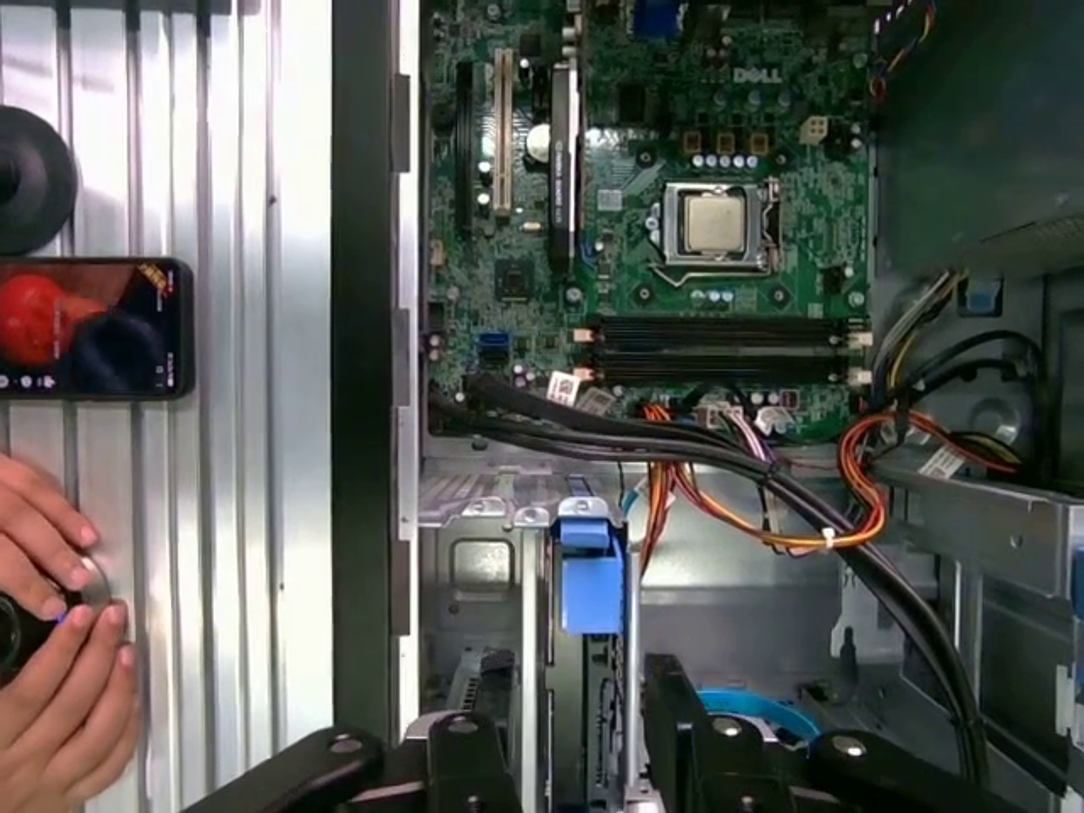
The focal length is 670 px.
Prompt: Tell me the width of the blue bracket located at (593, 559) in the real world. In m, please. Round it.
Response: 0.02 meters

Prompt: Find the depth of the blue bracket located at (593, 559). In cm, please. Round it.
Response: 23 centimeters

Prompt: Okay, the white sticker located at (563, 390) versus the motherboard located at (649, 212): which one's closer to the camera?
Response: the white sticker

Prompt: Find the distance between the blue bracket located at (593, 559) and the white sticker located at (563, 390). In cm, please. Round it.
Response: 9 centimeters

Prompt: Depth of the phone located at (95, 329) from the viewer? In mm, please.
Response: 369 millimeters

